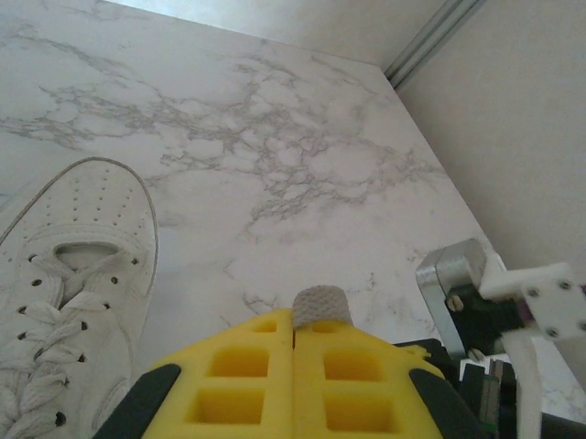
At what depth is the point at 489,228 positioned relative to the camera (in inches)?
22.76

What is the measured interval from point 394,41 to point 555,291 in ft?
1.923

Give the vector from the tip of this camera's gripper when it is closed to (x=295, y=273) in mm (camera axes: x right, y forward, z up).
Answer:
(2, 218, -18)

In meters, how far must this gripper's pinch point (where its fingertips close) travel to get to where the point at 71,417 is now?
0.083

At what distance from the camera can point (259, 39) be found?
1.560 ft

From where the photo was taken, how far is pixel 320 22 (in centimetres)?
49.8

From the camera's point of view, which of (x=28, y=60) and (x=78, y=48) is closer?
(x=28, y=60)

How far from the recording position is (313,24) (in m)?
0.496

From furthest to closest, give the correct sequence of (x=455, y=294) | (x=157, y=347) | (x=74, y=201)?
(x=157, y=347)
(x=74, y=201)
(x=455, y=294)

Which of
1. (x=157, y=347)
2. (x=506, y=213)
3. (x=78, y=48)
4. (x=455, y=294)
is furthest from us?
(x=506, y=213)

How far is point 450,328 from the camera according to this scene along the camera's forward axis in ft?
0.456

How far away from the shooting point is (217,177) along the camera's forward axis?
321 millimetres

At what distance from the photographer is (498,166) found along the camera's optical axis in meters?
0.560

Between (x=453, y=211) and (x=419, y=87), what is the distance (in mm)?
263

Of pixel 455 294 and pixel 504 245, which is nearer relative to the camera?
pixel 455 294

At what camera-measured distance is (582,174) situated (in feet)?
1.575

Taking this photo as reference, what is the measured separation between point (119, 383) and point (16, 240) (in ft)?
0.274

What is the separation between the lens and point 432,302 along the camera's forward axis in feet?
0.460

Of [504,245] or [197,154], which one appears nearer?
[197,154]

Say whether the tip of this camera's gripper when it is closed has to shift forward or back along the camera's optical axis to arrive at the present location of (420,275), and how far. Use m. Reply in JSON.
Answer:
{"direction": "forward", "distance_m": 0.048}

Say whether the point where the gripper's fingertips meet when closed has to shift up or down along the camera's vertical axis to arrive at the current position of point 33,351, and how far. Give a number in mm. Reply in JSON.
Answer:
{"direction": "down", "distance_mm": 18}

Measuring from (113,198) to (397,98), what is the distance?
53.7cm

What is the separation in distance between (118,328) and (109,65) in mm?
263

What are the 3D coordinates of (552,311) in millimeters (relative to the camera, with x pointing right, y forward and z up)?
(85, 115, -30)

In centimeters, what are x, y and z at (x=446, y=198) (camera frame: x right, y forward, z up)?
(22.6, 52.3, 2.8)

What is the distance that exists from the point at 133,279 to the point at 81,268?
0.084ft

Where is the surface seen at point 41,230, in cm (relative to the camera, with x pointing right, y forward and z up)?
(-11.8, 16.7, -0.6)
